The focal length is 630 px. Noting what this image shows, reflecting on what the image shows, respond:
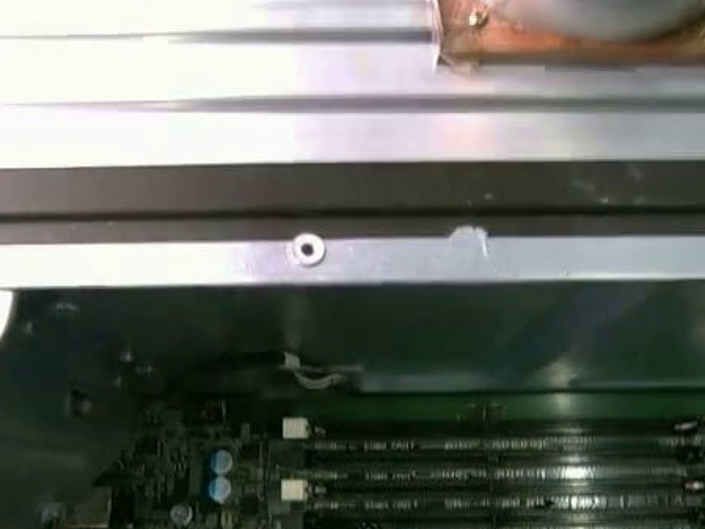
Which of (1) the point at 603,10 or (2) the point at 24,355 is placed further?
(1) the point at 603,10

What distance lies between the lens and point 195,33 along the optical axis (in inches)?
12.16

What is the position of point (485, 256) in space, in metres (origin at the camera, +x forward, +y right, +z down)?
(0.089, 0.019, -0.001)

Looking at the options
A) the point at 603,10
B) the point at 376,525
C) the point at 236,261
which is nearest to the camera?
the point at 236,261

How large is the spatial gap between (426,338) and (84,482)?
0.100 m

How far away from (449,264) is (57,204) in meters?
0.057

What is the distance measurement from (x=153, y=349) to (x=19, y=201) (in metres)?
0.083

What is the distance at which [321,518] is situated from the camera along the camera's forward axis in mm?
209

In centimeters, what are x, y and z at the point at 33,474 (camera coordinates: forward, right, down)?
(13.0, -7.0, 4.6)

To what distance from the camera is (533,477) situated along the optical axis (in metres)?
0.220

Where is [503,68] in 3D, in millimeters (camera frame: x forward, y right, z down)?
(310, 72, -94)

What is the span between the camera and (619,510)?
217 mm

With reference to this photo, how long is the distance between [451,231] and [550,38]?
252mm

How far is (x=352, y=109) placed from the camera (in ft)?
0.980

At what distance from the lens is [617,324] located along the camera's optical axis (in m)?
0.151

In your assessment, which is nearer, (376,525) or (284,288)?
(284,288)

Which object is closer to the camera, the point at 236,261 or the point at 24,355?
the point at 236,261

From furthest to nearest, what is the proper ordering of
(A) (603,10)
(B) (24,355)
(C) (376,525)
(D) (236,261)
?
(A) (603,10) → (C) (376,525) → (B) (24,355) → (D) (236,261)

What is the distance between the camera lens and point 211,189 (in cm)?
9.0

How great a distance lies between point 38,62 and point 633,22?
0.281 metres

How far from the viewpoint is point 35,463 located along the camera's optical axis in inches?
5.02

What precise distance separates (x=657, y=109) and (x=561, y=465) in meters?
0.181

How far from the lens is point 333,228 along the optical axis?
0.090 m
